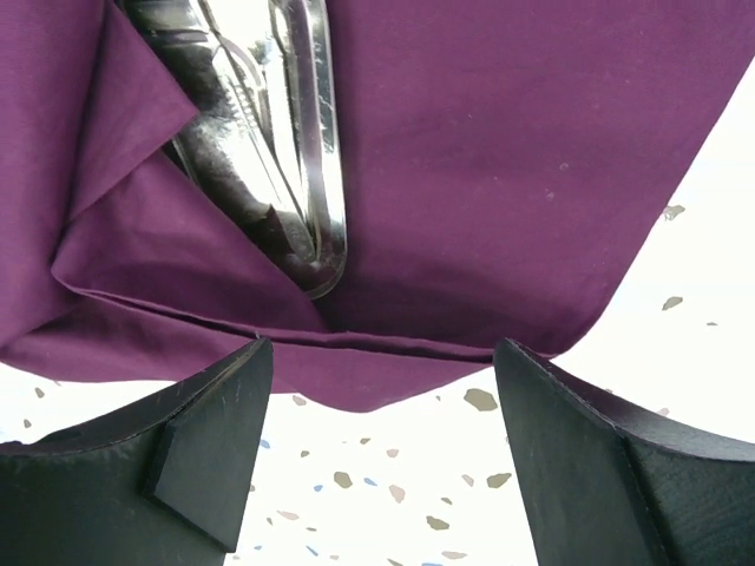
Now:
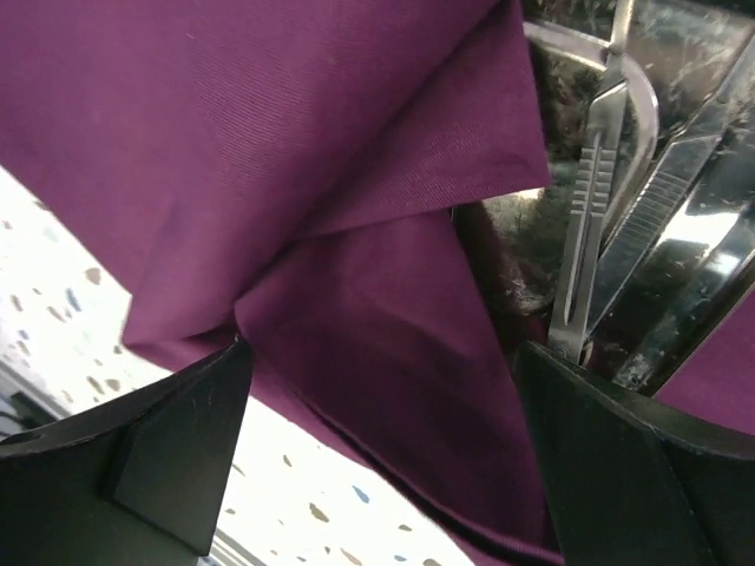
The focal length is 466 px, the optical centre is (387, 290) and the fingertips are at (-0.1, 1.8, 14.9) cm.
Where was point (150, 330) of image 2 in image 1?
[6, 332]
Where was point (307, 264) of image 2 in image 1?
[94, 226]
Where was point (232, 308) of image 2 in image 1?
[50, 273]
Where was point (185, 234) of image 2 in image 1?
out of view
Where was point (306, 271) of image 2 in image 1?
[95, 231]
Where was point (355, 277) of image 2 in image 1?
[134, 225]
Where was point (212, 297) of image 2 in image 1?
[34, 270]
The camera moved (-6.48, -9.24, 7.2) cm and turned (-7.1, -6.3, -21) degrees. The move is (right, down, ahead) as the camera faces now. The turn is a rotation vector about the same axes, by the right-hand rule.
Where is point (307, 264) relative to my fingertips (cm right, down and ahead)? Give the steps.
Same point in image 1: (94, 226)
Lens distortion: small
Without the rotation = (94, 226) rotated by (7.1, 6.3, 21) degrees = (202, 82)
Parallax in y = 82 − 264 = -182 px
Pixels from centre = 82 − 290 = -208 px
Depth = (focal length × move down − pixels from centre × move ahead) ÷ parallax = (466 × (-9.24) − (-208) × 7.2) ÷ (-182) = (-4305.84 − (-1497.6)) ÷ (-182) = -2808.24 ÷ (-182) = 15.4 cm
Right of the camera = (x − centre x) × depth ÷ focal length = (307 − 387) × 15.4 ÷ 466 = -2.6 cm
Down from the camera = (y − centre y) × depth ÷ focal length = (264 − 290) × 15.4 ÷ 466 = -0.9 cm
Offset = (right, down, depth) − fingertips = (-2.6, -0.9, 15.4) − (-0.1, 1.8, 14.9) = (-2.5, -2.7, 0.5) cm
Would the fingertips close on that exact spot? no
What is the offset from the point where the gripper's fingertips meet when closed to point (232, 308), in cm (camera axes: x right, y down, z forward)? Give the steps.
Same point in image 1: (50, 273)
Lens distortion: small
Without the rotation = (50, 273) rotated by (7.1, 6.3, 21) degrees = (151, 112)
Parallax in y = 112 − 308 = -196 px
Pixels from centre = 112 − 290 = -178 px
Depth = (focal length × move down − pixels from centre × move ahead) ÷ parallax = (466 × (-9.24) − (-178) × 7.2) ÷ (-196) = (-4305.84 − (-1281.6)) ÷ (-196) = -3024.24 ÷ (-196) = 15.4 cm
Right of the camera = (x − centre x) × depth ÷ focal length = (232 − 387) × 15.4 ÷ 466 = -5.1 cm
Down from the camera = (y − centre y) × depth ÷ focal length = (308 − 290) × 15.4 ÷ 466 = 0.6 cm
Offset = (right, down, depth) − fingertips = (-5.1, 0.6, 15.4) − (-0.1, 1.8, 14.9) = (-5.0, -1.2, 0.5) cm
Would the fingertips close on that exact spot? no
